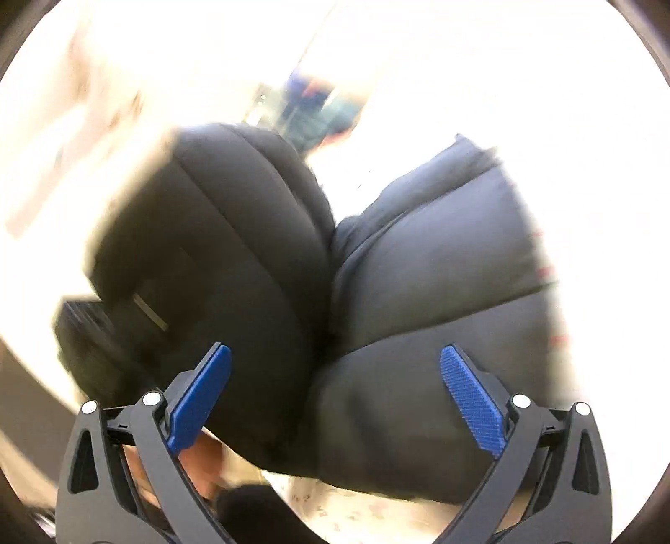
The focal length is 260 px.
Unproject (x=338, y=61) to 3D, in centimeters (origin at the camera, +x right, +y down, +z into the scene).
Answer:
(2.5, -87.6, 81.1)

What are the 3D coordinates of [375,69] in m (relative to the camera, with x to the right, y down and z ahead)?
(0.176, -0.819, 0.798)

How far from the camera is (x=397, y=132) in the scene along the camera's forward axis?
1.892 feet

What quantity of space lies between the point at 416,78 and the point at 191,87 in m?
1.134

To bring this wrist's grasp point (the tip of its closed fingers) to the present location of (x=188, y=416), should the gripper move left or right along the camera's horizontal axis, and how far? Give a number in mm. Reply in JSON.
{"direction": "left", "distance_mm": 47}

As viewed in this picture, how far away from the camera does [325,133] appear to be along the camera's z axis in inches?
40.68

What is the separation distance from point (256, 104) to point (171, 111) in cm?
82.2

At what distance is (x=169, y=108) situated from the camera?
120.9 cm

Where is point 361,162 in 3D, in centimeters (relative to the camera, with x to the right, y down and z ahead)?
(8.6, -32.0, 71.0)

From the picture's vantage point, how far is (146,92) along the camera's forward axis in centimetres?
109.3

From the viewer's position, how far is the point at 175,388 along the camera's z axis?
0.069m

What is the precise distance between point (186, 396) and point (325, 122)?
114.8cm

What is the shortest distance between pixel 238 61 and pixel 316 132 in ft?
1.701

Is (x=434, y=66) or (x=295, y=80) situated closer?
(x=434, y=66)

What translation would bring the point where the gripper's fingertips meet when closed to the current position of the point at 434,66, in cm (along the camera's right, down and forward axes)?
(24.5, -53.4, 31.2)

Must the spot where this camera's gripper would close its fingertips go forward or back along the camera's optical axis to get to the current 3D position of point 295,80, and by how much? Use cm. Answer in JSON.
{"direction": "forward", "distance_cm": 75.8}

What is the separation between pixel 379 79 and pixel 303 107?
349mm

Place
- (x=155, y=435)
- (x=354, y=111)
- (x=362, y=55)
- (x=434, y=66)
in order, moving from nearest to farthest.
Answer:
1. (x=155, y=435)
2. (x=434, y=66)
3. (x=362, y=55)
4. (x=354, y=111)

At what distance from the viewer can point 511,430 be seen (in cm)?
4.9

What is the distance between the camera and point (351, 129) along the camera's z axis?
96.5 centimetres

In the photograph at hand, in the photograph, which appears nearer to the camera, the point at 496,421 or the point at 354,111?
the point at 496,421

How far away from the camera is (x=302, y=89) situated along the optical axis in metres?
0.881

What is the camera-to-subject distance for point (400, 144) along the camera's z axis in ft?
1.675

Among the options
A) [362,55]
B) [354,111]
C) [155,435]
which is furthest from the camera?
[354,111]

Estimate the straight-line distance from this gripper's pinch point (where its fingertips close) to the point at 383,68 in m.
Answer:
1.097

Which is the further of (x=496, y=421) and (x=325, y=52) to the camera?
(x=325, y=52)

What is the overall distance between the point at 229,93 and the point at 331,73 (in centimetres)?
49.3
